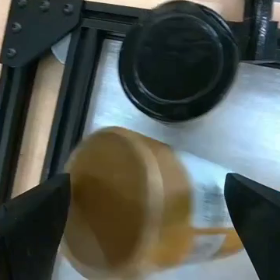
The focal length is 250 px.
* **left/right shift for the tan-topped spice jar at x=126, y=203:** Left 1.1cm.
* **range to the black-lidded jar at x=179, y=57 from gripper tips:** 5.4cm.
